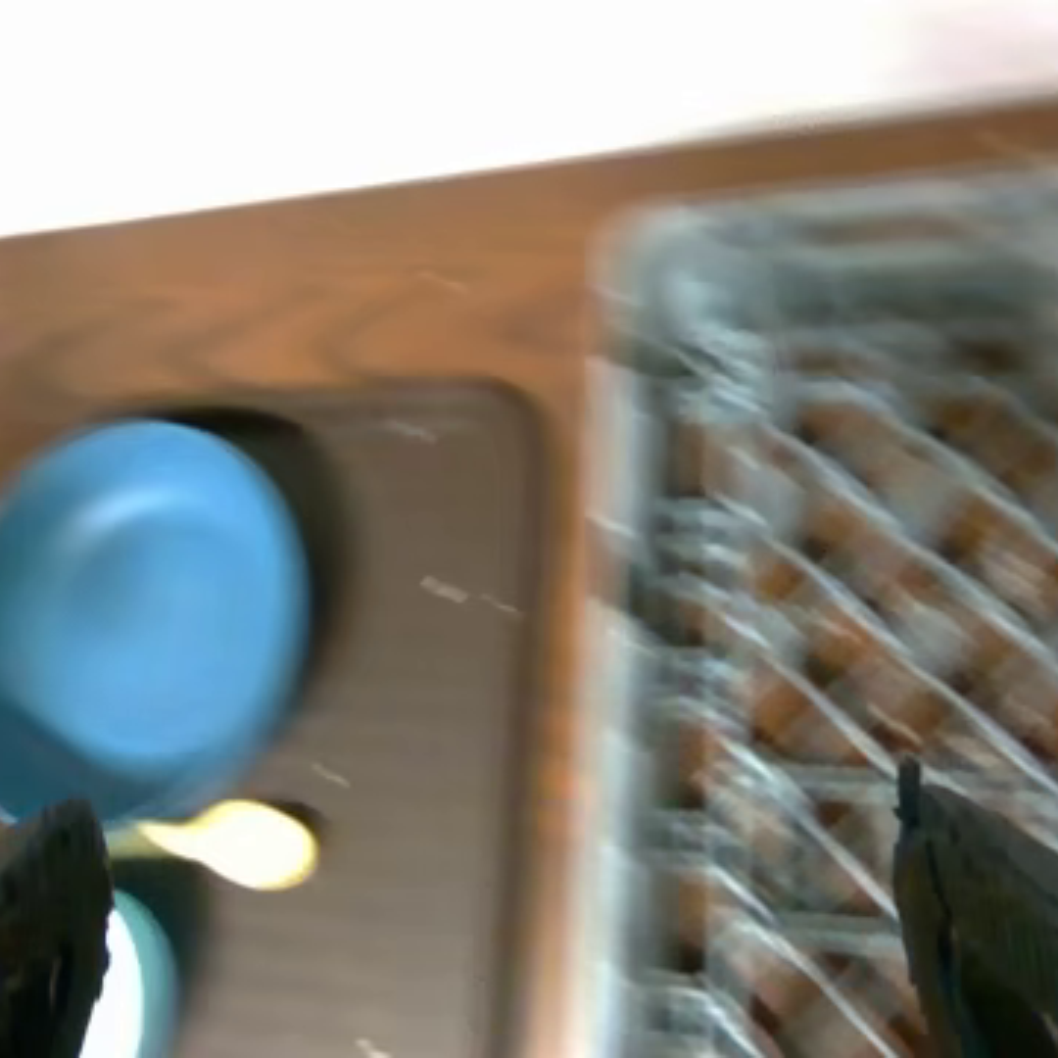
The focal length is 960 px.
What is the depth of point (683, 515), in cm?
42.6
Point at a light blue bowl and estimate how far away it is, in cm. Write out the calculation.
Pixel: (127, 603)
Edge pixels: (124, 424), (124, 818)
Size in pixels = 818 - 424 = 394 px
Real size: about 19.7 cm
Distance from the camera = focal length * real size / size in pixels = 960 * 19.7 / 394 = 48.0 cm
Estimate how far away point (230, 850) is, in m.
0.445
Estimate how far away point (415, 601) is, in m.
0.464
